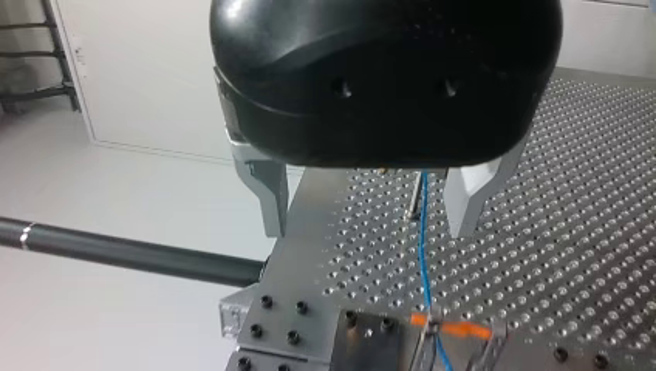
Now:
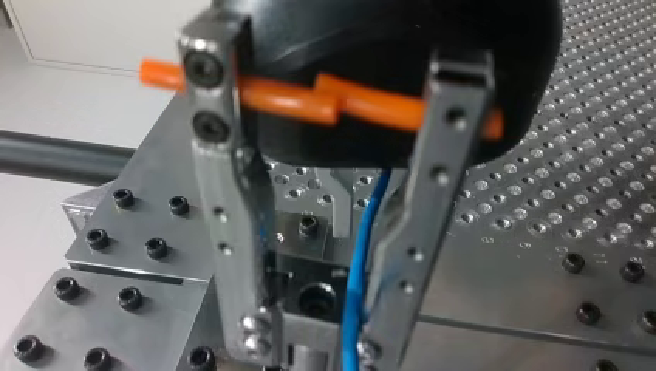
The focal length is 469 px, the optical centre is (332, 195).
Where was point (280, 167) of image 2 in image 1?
[362, 280]
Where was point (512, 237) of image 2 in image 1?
[520, 334]
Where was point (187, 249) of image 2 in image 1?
[310, 338]
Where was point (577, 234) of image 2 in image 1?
[564, 333]
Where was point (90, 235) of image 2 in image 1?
[252, 328]
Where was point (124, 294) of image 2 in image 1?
[279, 368]
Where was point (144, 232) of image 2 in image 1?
[282, 326]
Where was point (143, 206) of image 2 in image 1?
[279, 307]
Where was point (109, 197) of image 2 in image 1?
[257, 300]
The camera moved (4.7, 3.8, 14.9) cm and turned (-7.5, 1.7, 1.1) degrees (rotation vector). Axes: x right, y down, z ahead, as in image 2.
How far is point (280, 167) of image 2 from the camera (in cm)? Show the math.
In image 1: (362, 280)
Lens distortion: small
With the camera's turn undone = (362, 280) rotated by (7.5, -1.7, -1.1) degrees = (349, 217)
Disparity in x = 349 - 280 = 69 px
Pixels from centre = 349 - 332 = 17 px
Depth = (focal length * move right - pixels from centre * move ahead) / disparity = (469 * 4.7 - 17 * 14.9) / 69 = (2204.3 - 253.3) / 69 = 1951 / 69 = 28.3 cm
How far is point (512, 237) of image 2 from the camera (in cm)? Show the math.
In image 1: (520, 334)
Lens distortion: small
With the camera's turn undone = (520, 334) rotated by (7.5, -1.7, -1.1) degrees = (501, 265)
Disparity in y = 265 - 237 = 28 px
Pixels from centre = 265 - 195 = 70 px
Depth = (focal length * move down - pixels from centre * move ahead) / disparity = (469 * 3.8 - 70 * 14.9) / 28 = (1782.2 - 1043) / 28 = 739.2 / 28 = 26.4 cm
